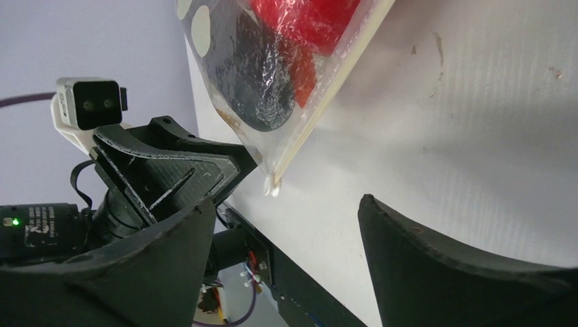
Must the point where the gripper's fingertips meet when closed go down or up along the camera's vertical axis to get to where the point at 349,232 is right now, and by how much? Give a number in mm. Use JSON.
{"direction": "down", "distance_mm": 43}

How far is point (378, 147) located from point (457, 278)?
159 mm

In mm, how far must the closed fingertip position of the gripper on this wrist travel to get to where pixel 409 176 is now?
95

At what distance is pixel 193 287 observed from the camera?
114 millimetres

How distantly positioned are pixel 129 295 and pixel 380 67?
0.190m

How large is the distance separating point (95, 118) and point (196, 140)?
0.317 feet

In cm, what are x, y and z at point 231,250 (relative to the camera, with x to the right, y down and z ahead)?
(-9.4, 14.8, 50.2)

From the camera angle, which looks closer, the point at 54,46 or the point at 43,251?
the point at 43,251

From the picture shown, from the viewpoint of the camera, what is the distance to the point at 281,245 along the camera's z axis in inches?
15.82

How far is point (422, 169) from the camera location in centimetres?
18.5

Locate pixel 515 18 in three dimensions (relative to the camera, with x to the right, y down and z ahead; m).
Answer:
(0.102, -0.064, 0.129)

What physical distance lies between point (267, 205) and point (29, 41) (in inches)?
22.46

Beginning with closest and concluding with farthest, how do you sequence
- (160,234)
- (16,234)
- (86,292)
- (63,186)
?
(86,292) → (160,234) → (16,234) → (63,186)

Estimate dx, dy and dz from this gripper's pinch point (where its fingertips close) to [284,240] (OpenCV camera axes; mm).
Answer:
(-1, 84, 239)

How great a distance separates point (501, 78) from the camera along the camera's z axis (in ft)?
0.451

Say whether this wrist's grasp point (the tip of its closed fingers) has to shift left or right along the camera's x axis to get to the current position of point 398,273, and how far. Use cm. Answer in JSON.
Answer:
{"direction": "right", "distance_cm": 3.8}

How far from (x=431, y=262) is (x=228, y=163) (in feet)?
0.512

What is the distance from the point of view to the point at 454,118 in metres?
0.160

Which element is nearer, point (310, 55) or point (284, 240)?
point (310, 55)

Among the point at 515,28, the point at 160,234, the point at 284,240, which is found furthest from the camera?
the point at 284,240

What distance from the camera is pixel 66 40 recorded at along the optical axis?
59.5 centimetres

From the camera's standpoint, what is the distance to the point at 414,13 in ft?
0.557

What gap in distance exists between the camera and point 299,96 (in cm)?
15.4

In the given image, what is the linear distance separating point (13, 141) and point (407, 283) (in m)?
0.787

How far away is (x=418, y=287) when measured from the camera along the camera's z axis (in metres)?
0.081

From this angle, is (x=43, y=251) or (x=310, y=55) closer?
(x=310, y=55)

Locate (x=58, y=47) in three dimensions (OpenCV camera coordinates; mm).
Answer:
(-457, -233, 591)
